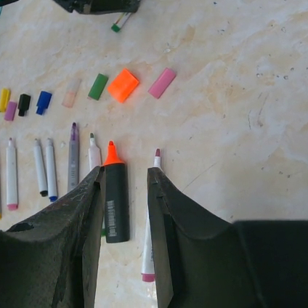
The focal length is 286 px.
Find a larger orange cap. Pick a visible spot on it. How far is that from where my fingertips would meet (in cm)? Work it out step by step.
Where the fingertips would meet: at (127, 174), depth ≈ 14.9 cm
Larger orange cap: at (123, 85), depth ≈ 30.5 cm
Ahead = object depth - fingertip depth = 30.5 - 14.9 = 15.6 cm
Right of the fingertips ≈ -0.8 cm
Down from the fingertips ≈ -7.4 cm
Total distance = √(ahead² + right² + down²) = √(15.6² + (-0.8)² + (-7.4)²) = 17.3 cm
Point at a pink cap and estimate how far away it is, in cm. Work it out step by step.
Position in the image: (161, 83)
Edges: (152, 95), (172, 70)
Span in pixels = √((172 - 152)² + (95 - 70)²) = 32 px
True span ≈ 3.1 cm
Depth = focal length × true span / span in pixels = 286 × 3.1 / 32 = 27.7 cm
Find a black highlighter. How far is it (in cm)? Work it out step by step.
Position in the image: (115, 210)
Edges: (116, 147), (117, 242)
Span in pixels = √((117 - 116)² + (242 - 147)²) = 95 px
True span ≈ 9.2 cm
Depth = focal length × true span / span in pixels = 286 × 9.2 / 95 = 27.7 cm
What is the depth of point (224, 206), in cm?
22.0
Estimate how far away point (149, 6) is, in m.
0.330
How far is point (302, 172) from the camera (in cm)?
19.4
